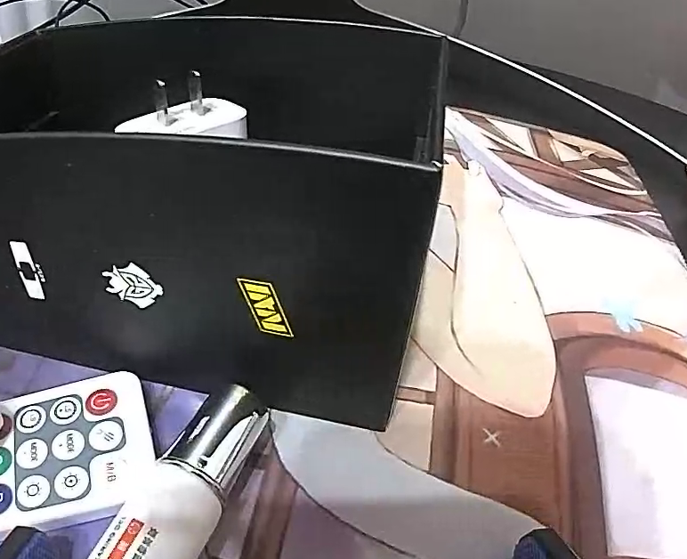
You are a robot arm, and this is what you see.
Under 20 cm from the camera, the white remote at (57,458)? Reply YES or NO.
Answer: YES
Distance from camera: which is greater, the silver cap at (217,440) or the white plug charger at (188,118)?
Answer: The white plug charger sits farther back.
Along the camera's depth axis, how much farther is point (188,341) than point (304,224) (cm)?
Answer: I'd say 2.6 cm.
I'd like the distance from the camera to point (476,495). Report lengths in cm.
Answer: Roughly 12.1 cm.
Distance from camera to point (338,12): does it exceed 60 cm? Reply YES or NO.
Answer: NO
For point (504,525) and point (551,244), whose distance to the camera is larger?
Answer: The farther one is point (551,244).
Say the depth of point (618,71). Report lengths in cm.
Answer: About 47.0 cm from the camera.
